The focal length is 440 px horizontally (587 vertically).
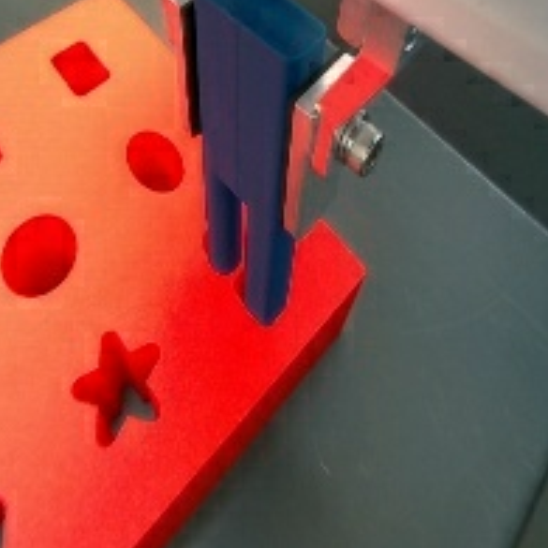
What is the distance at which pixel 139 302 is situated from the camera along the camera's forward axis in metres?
0.197

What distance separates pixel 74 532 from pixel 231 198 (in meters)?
0.110

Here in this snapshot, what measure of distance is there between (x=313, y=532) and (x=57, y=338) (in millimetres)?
138

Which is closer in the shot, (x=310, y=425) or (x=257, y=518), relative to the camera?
(x=257, y=518)

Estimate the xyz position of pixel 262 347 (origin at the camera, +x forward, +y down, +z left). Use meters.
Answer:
(0.197, 0.024, 0.005)

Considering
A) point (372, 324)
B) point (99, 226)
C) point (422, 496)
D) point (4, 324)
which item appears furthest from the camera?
point (372, 324)

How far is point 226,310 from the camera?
0.201m

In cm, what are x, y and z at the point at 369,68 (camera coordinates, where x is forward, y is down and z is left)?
(10.3, -3.6, -2.2)

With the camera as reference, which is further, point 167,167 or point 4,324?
point 167,167

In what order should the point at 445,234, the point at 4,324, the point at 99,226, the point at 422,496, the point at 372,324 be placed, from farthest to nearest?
the point at 445,234, the point at 372,324, the point at 422,496, the point at 99,226, the point at 4,324

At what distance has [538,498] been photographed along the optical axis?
0.774 feet

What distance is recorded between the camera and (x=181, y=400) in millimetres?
183

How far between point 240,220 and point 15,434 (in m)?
0.111

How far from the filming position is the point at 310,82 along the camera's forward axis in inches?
4.31

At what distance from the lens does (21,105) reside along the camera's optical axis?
23.4 cm

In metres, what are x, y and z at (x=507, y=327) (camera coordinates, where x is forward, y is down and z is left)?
(0.276, 0.024, -0.139)

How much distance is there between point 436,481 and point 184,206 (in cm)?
16.7

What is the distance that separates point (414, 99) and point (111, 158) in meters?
0.228

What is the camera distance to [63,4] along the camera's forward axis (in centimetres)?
34.5

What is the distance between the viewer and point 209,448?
0.177 m

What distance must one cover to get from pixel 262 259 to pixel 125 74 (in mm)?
156

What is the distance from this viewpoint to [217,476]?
0.210 m
